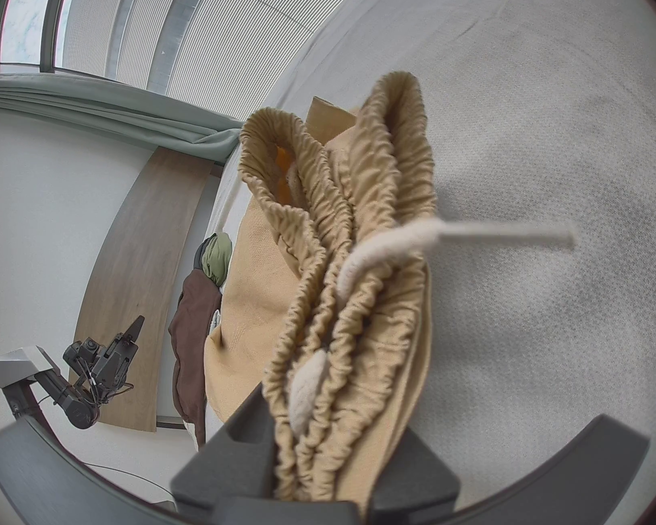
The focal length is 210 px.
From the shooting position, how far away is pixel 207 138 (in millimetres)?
951

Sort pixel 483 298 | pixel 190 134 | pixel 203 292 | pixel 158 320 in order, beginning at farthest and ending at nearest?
pixel 190 134 → pixel 158 320 → pixel 203 292 → pixel 483 298

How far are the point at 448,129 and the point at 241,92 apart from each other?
1267mm

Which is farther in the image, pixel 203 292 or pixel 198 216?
pixel 198 216

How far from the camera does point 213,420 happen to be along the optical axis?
0.915 ft

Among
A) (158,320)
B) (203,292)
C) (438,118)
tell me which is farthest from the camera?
(158,320)

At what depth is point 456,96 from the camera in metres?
0.087

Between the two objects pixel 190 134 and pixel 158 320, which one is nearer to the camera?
pixel 158 320

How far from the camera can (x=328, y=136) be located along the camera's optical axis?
0.117 m

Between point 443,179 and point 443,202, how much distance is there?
0.012 meters

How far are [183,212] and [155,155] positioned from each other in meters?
0.455

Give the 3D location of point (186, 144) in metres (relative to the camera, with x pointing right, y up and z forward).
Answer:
(-0.800, 0.674, 0.933)

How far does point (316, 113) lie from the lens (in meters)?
0.111

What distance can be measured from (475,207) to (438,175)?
2.6 cm

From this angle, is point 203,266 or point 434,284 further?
point 203,266

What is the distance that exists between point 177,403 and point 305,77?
825 mm

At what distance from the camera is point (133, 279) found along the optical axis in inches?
27.12

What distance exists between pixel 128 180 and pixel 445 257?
4.667 feet

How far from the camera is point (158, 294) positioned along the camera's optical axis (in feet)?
2.440

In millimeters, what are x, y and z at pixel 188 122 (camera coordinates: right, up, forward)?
(-771, 782, 874)

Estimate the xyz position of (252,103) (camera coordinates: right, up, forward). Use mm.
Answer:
(-408, 887, 940)

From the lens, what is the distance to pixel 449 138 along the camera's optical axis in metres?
0.090

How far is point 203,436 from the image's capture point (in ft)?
1.027
